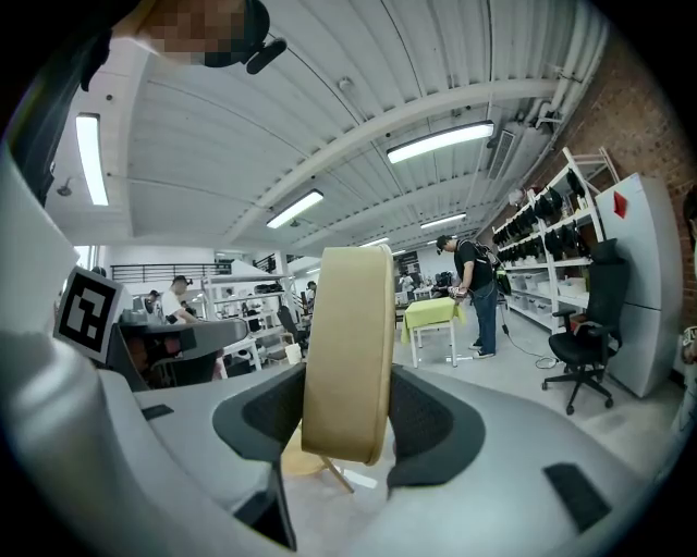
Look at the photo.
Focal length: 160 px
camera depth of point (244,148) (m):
1.27
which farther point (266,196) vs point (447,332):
point (447,332)
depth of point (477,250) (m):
1.55
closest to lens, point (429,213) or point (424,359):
point (424,359)
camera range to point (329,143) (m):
1.52
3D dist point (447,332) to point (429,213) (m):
3.18
